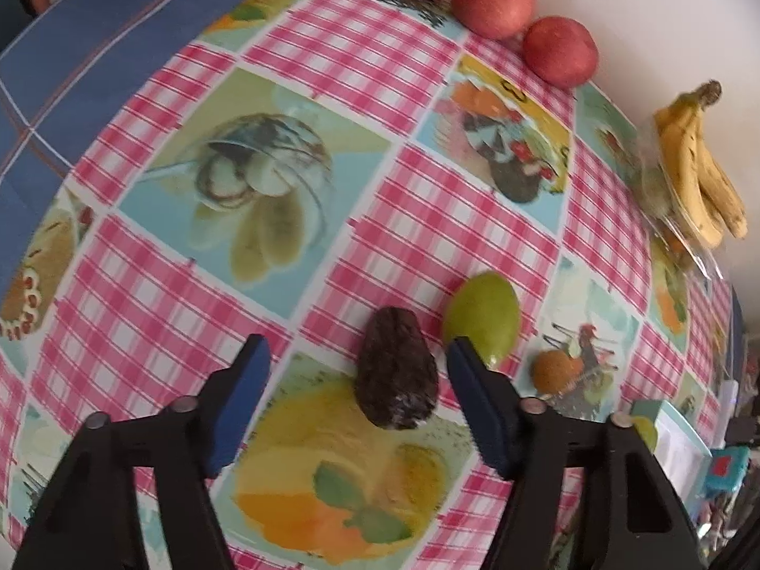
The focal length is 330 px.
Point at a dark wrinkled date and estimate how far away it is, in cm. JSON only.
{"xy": [395, 385], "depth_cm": 12.2}
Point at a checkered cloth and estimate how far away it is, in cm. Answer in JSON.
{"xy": [357, 51], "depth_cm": 19.5}
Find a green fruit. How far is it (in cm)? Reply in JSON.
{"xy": [484, 314], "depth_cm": 13.6}
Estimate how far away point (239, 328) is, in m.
0.143
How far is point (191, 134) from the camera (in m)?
0.161
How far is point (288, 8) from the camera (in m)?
0.197
